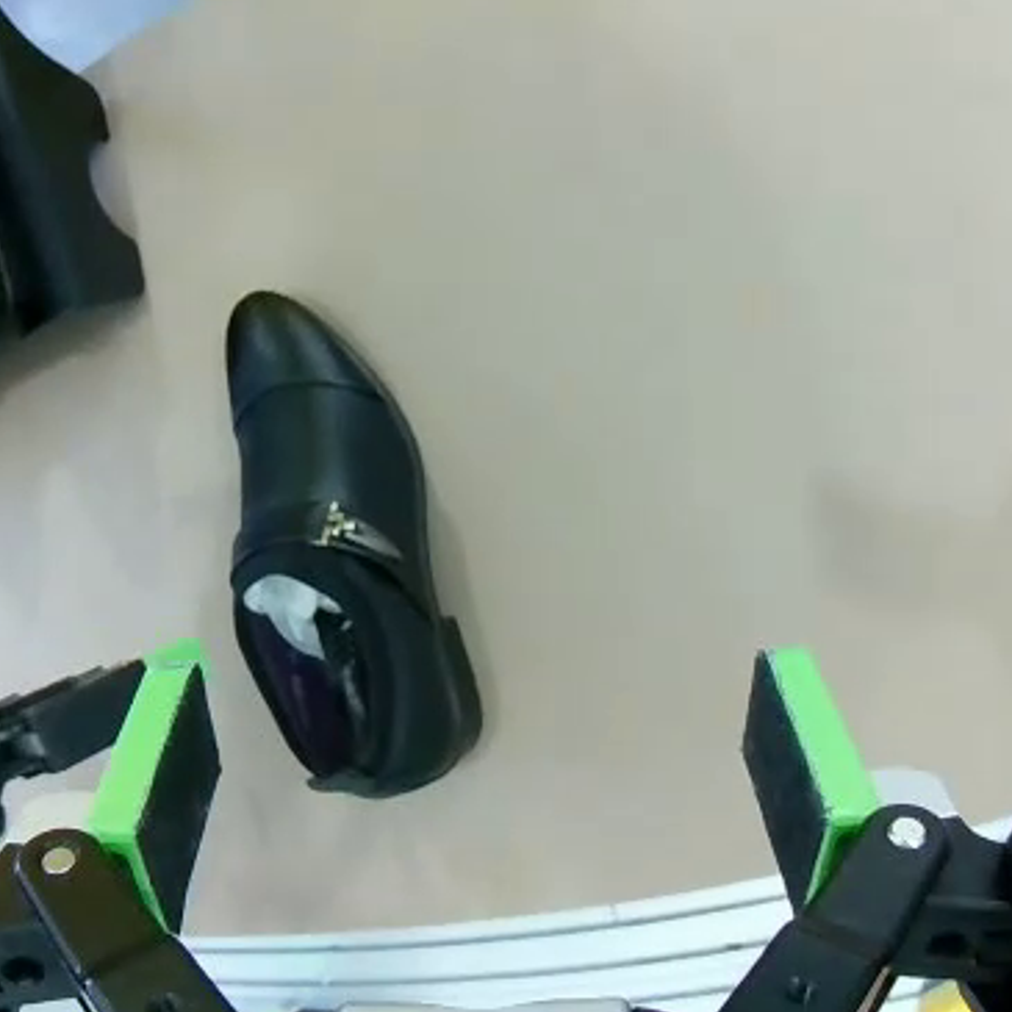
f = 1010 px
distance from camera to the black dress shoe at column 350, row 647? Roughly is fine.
Roughly 0.44 m.
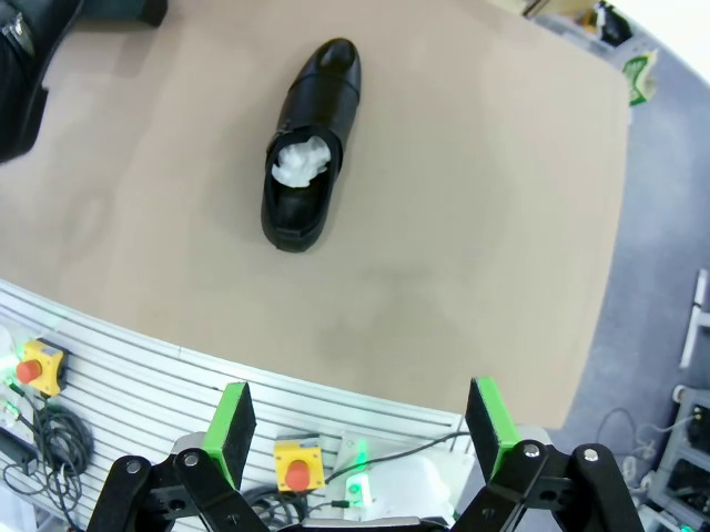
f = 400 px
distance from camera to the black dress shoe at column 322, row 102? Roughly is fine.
Roughly 0.41 m.
